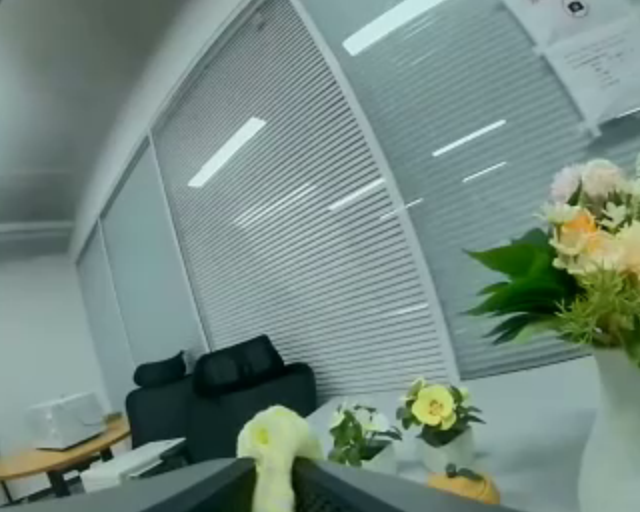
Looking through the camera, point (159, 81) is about 157 cm away.
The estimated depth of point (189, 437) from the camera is 90 cm.
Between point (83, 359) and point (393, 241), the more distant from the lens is point (83, 359).
